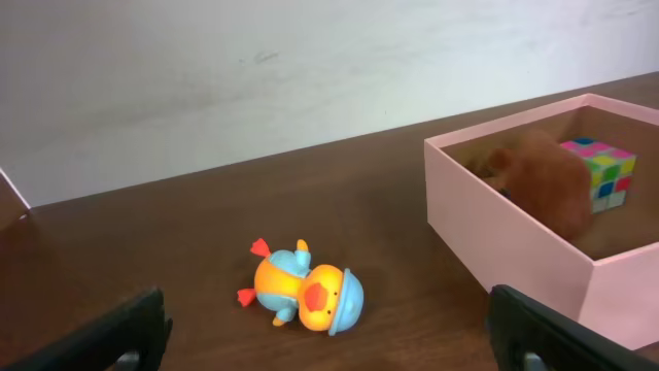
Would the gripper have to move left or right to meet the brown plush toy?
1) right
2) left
1)

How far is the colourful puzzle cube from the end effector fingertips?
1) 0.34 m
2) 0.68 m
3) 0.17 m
1)

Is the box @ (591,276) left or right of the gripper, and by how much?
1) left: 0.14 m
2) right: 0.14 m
2)

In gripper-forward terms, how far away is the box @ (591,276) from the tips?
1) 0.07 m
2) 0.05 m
1)

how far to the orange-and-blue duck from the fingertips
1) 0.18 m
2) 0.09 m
1)

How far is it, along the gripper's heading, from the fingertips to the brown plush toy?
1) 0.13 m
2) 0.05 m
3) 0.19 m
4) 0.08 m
3)

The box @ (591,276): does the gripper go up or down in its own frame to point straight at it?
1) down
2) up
1)

